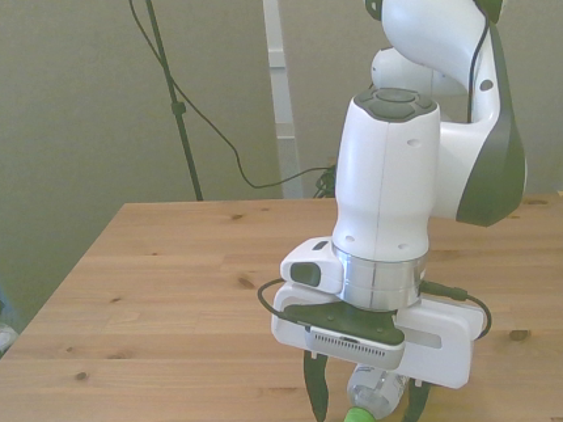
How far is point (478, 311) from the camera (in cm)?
45.6
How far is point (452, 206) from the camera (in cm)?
49.2
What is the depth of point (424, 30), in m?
0.582
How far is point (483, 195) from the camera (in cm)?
47.5
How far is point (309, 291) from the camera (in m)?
0.480
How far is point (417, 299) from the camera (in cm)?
47.0
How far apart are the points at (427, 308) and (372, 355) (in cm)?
7.7
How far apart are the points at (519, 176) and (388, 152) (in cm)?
15.2
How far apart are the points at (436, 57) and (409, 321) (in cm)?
32.0
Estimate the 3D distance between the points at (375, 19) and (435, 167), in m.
0.464
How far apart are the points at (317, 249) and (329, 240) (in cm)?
2.6
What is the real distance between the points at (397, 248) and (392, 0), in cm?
32.7
